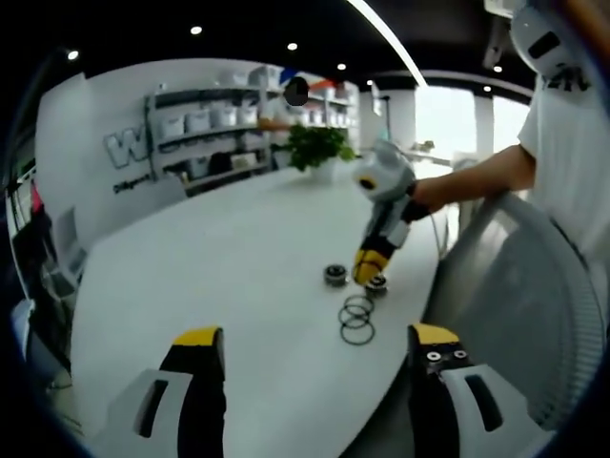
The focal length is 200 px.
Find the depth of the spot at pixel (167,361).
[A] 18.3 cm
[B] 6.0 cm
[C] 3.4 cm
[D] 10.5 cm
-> B
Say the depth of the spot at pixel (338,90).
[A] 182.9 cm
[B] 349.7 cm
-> B
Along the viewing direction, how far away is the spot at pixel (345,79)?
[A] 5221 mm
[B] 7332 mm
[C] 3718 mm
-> C
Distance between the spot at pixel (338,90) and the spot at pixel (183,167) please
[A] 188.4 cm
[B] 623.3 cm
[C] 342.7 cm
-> C
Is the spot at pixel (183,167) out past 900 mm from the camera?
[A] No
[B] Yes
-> B
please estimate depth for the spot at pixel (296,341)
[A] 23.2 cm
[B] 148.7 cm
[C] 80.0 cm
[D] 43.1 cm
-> A
